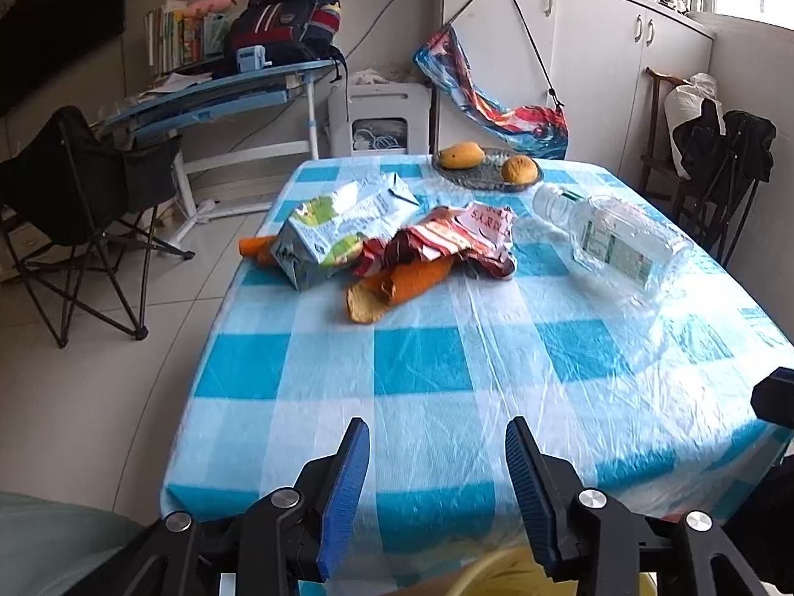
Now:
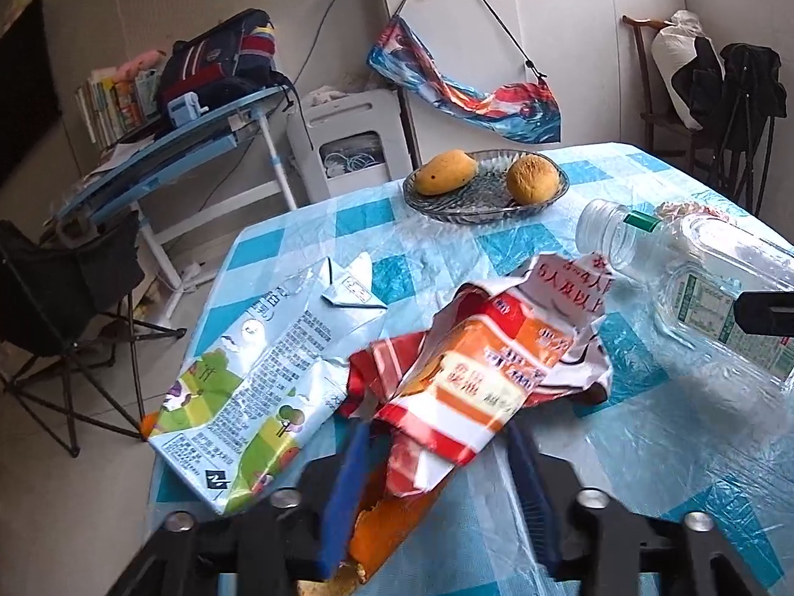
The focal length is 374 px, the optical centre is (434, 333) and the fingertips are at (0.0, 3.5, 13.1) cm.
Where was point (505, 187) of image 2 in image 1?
[500, 173]
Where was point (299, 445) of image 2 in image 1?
[362, 251]
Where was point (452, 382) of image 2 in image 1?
[434, 228]
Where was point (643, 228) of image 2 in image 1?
[572, 200]
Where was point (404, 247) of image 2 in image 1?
[427, 192]
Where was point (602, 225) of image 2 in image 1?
[547, 196]
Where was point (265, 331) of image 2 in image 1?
[357, 195]
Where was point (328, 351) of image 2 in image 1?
[385, 217]
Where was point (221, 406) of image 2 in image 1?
[325, 222]
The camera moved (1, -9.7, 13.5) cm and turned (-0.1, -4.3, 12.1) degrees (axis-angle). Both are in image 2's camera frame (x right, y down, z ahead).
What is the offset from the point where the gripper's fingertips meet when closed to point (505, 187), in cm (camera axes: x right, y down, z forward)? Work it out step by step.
In image 1: (500, 173)
Lens distortion: too large to triangulate
Estimated depth ≈ 31.8 cm
Right of the camera ≈ 6.5 cm
Down from the camera ≈ -13.3 cm
Offset = (right, down, depth) − fingertips = (6.5, -13.3, 31.8) − (0.0, 3.5, 13.1) = (6.5, -16.8, 18.7) cm
Between the fingers? no
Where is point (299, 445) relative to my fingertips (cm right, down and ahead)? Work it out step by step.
In image 1: (362, 251)
Lens distortion: too large to triangulate
Estimated depth ≈ 14.1 cm
Right of the camera ≈ -5.6 cm
Down from the camera ≈ 4.6 cm
Offset = (right, down, depth) − fingertips = (-5.6, 4.6, 14.1) − (0.0, 3.5, 13.1) = (-5.6, 1.1, 1.0) cm
Between the fingers? no
